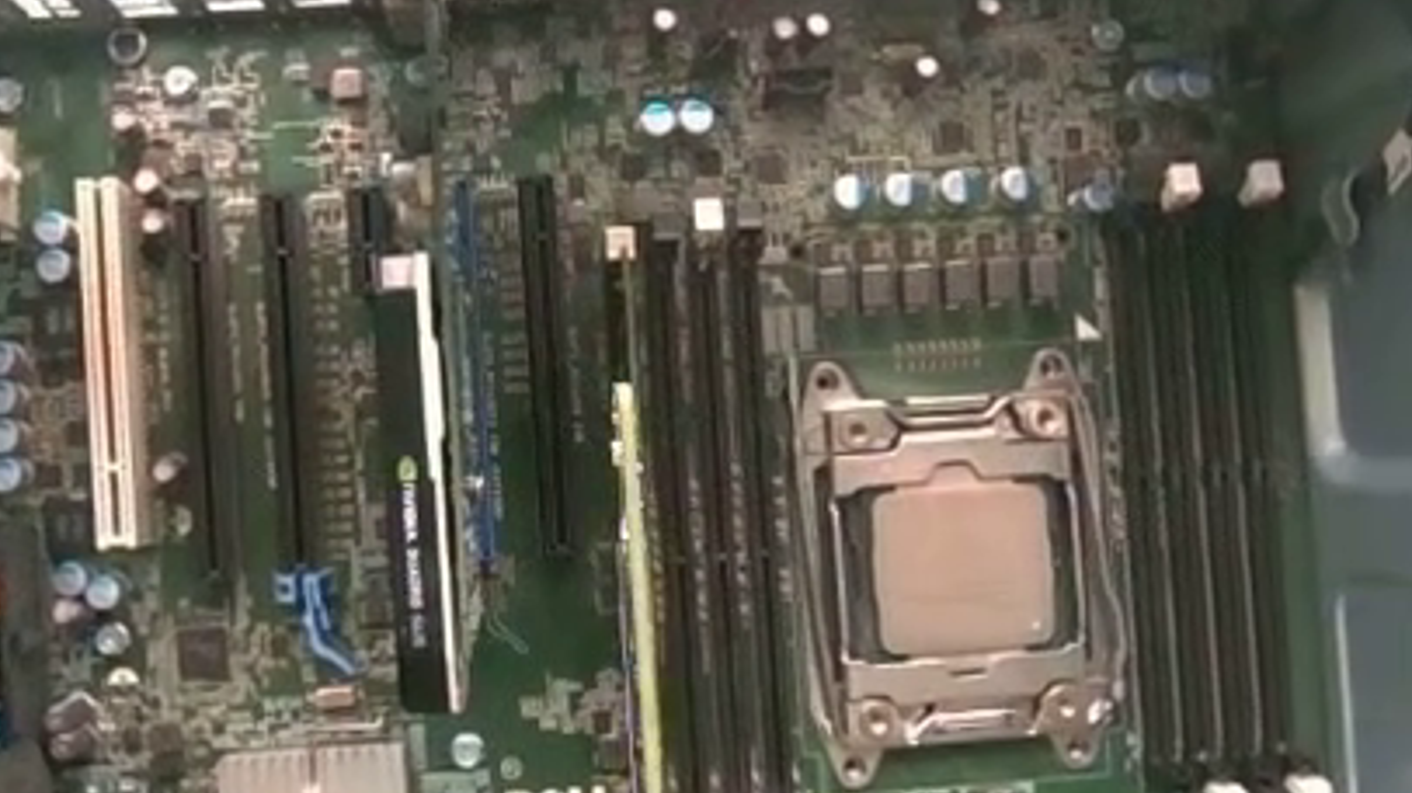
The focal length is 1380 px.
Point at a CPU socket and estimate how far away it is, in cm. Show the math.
Pixel: (958, 606)
Edge pixels: (941, 397), (973, 739)
Apparent span = √((973 − 941)² + (739 − 397)²) = 343 px
Real span ≈ 8.3 cm
Depth = focal length × real span / apparent span = 1380 × 8.3 / 343 = 33.4 cm
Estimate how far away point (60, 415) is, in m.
0.327
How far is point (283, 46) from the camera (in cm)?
33.4
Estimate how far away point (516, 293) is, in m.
0.334
